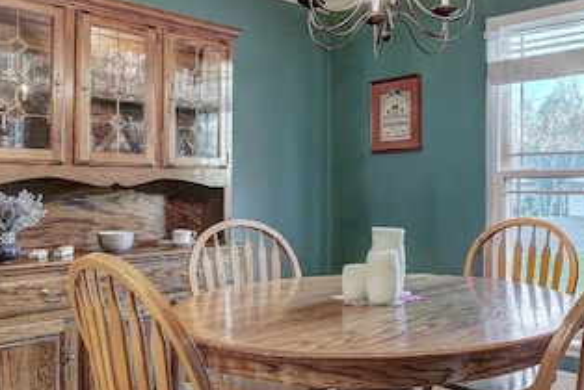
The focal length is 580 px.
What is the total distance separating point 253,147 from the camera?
12.7 ft

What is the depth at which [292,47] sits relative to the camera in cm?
409

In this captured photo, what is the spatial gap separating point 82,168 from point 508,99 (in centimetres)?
227

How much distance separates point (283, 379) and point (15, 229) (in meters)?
1.89

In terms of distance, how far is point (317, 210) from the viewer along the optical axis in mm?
4179

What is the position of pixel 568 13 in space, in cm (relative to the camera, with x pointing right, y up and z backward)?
(146, 97, -286)

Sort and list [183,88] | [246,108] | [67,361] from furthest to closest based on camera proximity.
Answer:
1. [246,108]
2. [183,88]
3. [67,361]

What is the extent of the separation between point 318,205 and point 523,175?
1.55 meters

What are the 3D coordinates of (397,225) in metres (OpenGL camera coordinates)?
(0.69, -0.20, -3.71)

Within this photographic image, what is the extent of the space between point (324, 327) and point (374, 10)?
107cm

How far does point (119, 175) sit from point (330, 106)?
5.61 feet

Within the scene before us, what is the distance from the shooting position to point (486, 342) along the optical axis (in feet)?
4.14

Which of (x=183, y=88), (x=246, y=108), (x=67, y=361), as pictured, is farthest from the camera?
(x=246, y=108)

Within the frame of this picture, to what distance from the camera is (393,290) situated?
67.5 inches

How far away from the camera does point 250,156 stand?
386 centimetres

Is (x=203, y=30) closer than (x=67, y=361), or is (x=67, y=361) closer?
(x=67, y=361)

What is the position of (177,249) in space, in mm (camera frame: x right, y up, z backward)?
(-558, -280, -3121)

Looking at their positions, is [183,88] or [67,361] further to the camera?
[183,88]

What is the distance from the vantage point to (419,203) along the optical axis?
11.9 ft

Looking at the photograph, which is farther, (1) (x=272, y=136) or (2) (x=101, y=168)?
(1) (x=272, y=136)

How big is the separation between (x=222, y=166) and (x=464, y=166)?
142 cm

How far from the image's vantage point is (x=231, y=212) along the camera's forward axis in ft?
12.1

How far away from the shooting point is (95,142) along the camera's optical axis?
300 cm
